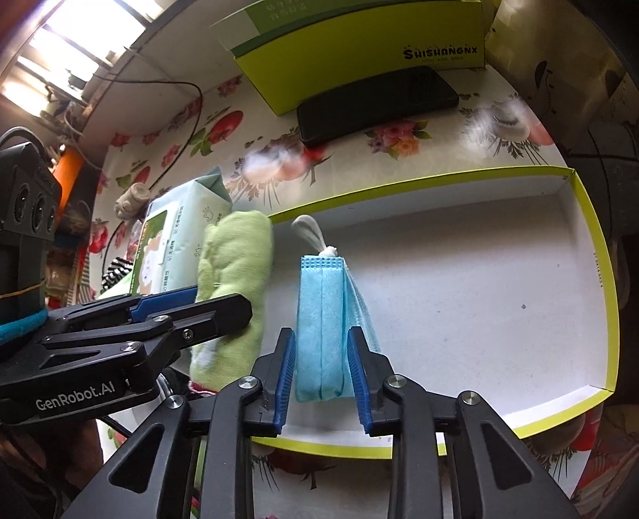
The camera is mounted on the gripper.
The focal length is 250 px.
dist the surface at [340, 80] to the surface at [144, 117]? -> 0.460 m
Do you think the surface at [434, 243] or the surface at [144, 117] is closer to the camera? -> the surface at [434, 243]
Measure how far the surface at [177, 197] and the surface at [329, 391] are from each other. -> 0.191 m
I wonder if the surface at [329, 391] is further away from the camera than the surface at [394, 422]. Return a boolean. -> true
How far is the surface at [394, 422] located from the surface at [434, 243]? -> 0.118 m
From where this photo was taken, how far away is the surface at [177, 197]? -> 0.182 m
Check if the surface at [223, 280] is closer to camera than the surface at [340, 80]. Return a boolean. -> true
